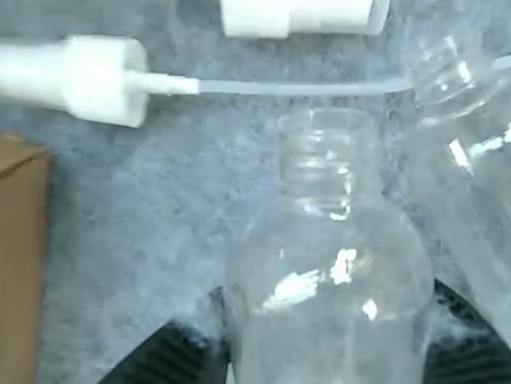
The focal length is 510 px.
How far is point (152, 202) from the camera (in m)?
0.168
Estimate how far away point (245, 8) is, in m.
0.122
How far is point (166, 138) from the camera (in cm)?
15.8
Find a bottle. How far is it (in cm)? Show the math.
Location: (329, 290)
Opposite edges: (226, 301), (431, 301)
Size in pixels = 431 - 226 = 205 px
True size: about 4.7 cm
Depth = focal length * true size / size in pixels = 510 * 4.7 / 205 = 11.7 cm
